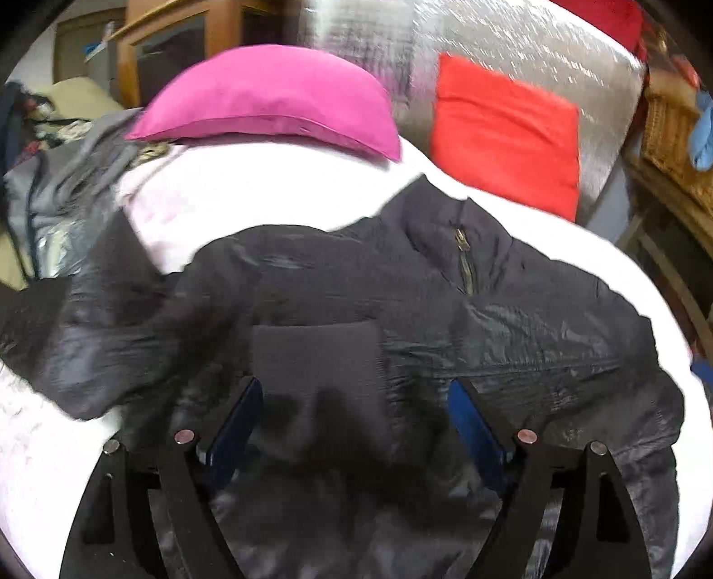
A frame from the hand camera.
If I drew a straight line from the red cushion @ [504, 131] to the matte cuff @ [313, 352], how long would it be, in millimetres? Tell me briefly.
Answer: ~608 mm
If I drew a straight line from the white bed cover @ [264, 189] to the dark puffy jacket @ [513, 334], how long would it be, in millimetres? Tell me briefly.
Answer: ~314 mm
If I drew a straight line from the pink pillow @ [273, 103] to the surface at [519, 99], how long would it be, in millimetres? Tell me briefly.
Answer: ~579 mm
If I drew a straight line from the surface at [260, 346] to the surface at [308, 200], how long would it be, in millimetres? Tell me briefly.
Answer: ~211 mm
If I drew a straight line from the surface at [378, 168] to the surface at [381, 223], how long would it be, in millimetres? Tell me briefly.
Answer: ~85 mm
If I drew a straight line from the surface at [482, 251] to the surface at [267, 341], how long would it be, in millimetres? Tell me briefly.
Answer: ~229 mm
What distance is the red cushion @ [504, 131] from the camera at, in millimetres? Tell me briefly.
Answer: It's about 476 mm away.
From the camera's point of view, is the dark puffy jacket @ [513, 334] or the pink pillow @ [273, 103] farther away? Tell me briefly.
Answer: The pink pillow sits farther back.
